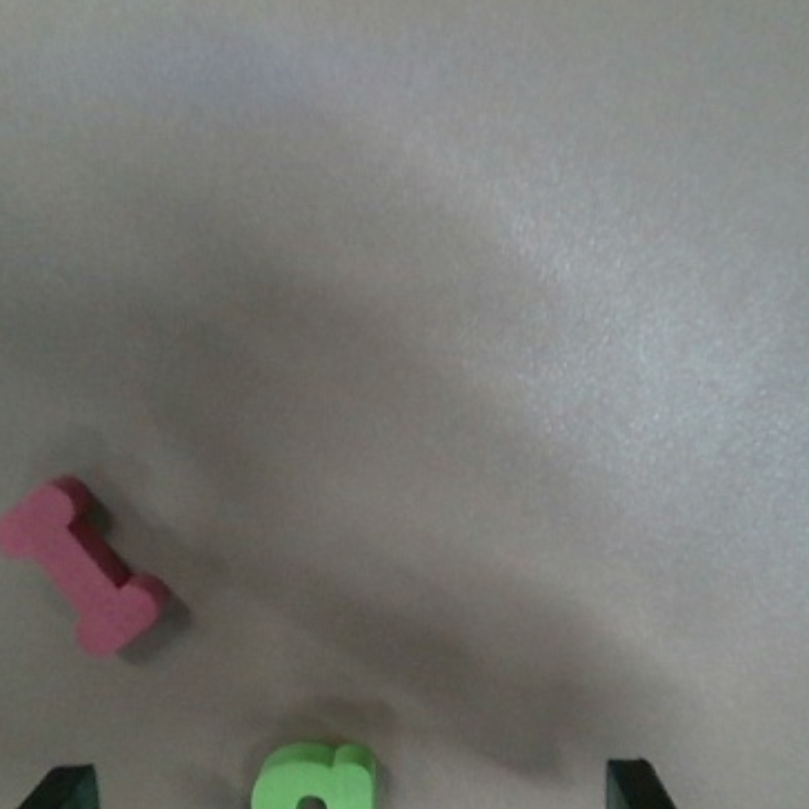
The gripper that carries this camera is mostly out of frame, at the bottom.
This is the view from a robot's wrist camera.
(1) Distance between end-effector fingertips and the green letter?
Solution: around 0.3 centimeters
